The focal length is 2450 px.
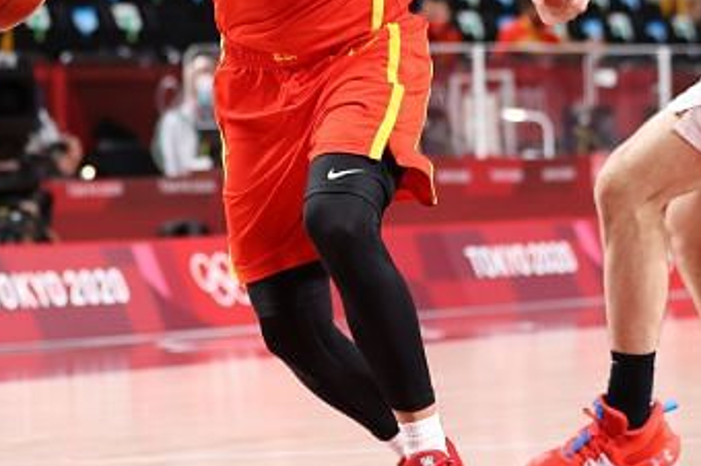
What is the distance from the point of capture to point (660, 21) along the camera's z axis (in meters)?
23.5

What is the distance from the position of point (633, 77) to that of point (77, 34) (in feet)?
14.4

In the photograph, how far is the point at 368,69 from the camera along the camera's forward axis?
19.7 feet

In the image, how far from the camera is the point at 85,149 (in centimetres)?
1793

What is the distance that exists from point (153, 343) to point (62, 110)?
4188 millimetres

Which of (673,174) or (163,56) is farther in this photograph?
(163,56)

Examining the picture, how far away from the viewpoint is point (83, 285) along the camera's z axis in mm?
14154

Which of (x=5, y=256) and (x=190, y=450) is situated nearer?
(x=190, y=450)

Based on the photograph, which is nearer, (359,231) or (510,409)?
(359,231)

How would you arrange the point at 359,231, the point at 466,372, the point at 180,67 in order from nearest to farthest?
the point at 359,231
the point at 466,372
the point at 180,67

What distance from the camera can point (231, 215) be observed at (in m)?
6.14

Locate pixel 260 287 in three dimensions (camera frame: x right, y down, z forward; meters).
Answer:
(-0.22, 0.14, 6.14)

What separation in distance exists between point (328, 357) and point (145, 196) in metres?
11.0

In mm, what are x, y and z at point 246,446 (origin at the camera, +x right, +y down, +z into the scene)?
(-360, 736, 8493)

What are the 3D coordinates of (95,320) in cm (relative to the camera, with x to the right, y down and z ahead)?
(-147, 51, 1411)

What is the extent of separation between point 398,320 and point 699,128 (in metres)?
1.07

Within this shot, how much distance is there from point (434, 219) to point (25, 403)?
8235 mm

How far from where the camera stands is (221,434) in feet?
29.3

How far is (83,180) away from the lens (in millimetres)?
16840

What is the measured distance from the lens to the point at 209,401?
10.3m

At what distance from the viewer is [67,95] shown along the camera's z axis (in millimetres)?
17861

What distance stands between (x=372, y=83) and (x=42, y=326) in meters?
8.17

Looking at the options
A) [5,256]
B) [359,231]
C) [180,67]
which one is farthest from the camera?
[180,67]
